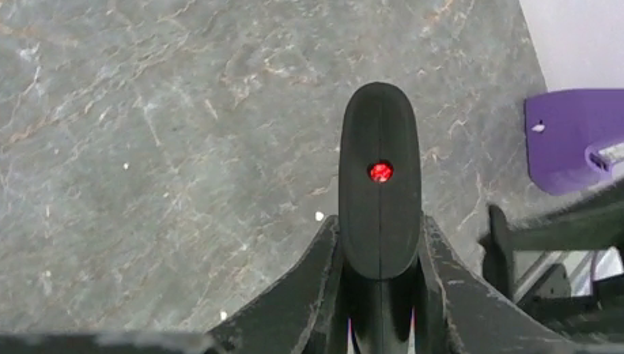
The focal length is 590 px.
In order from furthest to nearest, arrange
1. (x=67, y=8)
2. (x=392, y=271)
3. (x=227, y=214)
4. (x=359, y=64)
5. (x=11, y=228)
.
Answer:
1. (x=359, y=64)
2. (x=227, y=214)
3. (x=67, y=8)
4. (x=11, y=228)
5. (x=392, y=271)

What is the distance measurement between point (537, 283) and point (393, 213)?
1.595 ft

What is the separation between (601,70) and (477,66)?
24.6cm

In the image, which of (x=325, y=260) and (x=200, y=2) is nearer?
(x=325, y=260)

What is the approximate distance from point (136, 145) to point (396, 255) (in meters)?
0.245

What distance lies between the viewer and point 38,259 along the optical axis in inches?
10.97

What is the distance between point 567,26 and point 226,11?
553 mm

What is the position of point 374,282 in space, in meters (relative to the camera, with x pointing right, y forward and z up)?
(0.011, 0.103, -0.018)

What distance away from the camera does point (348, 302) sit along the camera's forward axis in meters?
0.116

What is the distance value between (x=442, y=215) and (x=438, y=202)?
1.3cm

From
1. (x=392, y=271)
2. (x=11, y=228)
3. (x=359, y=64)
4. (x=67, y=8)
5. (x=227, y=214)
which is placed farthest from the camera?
(x=359, y=64)

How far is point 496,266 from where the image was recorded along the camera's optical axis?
9.68 inches

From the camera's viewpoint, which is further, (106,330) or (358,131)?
(106,330)

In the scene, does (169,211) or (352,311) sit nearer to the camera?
(352,311)

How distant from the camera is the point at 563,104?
63.4 cm

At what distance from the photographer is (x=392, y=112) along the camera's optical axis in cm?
10.7

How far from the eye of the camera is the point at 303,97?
0.413 meters

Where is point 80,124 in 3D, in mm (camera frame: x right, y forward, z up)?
(-111, 302, 26)

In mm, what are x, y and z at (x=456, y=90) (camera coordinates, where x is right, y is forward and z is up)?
(142, 562, 85)

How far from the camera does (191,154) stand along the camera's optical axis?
0.342m

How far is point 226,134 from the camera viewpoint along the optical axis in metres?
0.361

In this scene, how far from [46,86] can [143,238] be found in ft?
0.285

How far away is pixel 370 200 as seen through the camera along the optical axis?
4.08 inches
